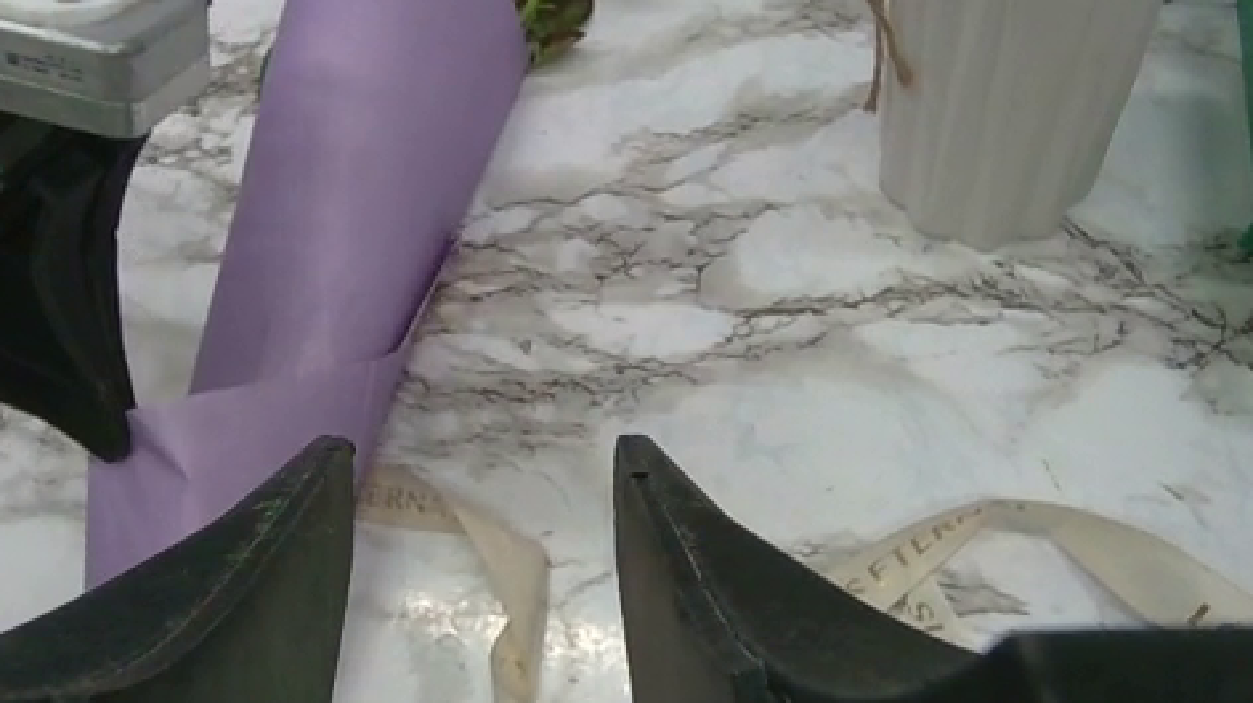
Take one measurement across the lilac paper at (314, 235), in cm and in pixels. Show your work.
True size ≈ 8.0 cm
Endpoints: (238, 205), (430, 283)
Size in pixels = √((430 − 238)² + (283 − 205)²) = 207 px
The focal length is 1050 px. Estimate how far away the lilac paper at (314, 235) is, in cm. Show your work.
Depth = focal length × true size / size in pixels = 1050 × 8.0 / 207 = 40.6 cm
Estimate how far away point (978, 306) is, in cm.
39.6
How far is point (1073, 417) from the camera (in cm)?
36.9
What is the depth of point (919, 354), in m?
0.393
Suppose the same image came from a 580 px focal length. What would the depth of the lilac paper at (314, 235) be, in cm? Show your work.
Depth = focal length × true size / size in pixels = 580 × 8.0 / 207 = 22.4 cm
